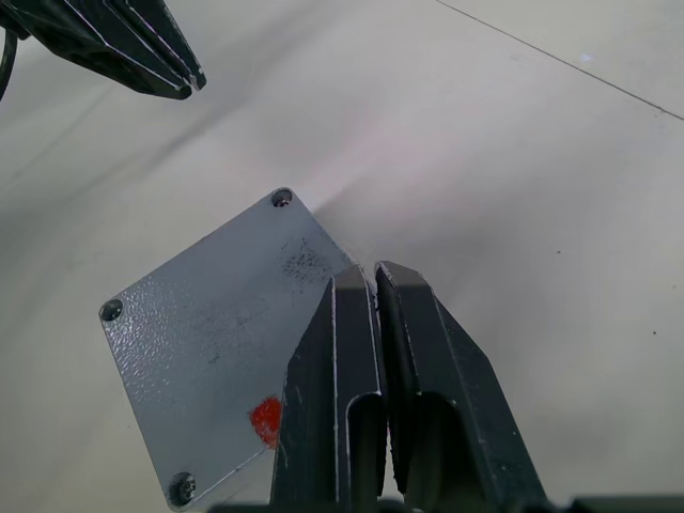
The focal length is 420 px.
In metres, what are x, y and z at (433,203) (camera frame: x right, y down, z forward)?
(0.044, -0.025, 0.200)

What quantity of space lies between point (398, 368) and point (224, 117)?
0.237 meters

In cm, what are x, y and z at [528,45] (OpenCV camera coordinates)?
(11.2, -12.6, 24.7)

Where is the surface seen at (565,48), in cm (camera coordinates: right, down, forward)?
(13.0, -12.0, 24.0)

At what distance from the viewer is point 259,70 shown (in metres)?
0.280

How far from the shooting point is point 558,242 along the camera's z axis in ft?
0.578

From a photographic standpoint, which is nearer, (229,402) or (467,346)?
(467,346)

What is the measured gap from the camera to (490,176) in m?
0.202

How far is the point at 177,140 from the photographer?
26.1 cm

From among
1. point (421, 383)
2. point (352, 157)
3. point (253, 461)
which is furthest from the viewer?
point (352, 157)

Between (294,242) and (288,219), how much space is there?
0.015 meters

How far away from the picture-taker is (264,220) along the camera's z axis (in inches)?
5.56

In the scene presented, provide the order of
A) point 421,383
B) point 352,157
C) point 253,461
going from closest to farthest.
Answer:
point 421,383 < point 253,461 < point 352,157

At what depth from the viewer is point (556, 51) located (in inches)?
9.44

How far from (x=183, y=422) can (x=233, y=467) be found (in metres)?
0.019

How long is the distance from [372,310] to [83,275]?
0.661 ft

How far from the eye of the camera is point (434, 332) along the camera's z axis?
69 mm

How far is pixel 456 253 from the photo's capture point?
0.602ft

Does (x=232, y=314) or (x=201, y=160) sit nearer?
(x=232, y=314)

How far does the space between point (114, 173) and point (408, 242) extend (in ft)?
0.615

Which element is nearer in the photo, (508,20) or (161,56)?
(161,56)

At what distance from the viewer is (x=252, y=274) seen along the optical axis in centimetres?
12.8

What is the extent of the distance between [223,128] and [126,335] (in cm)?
16.5
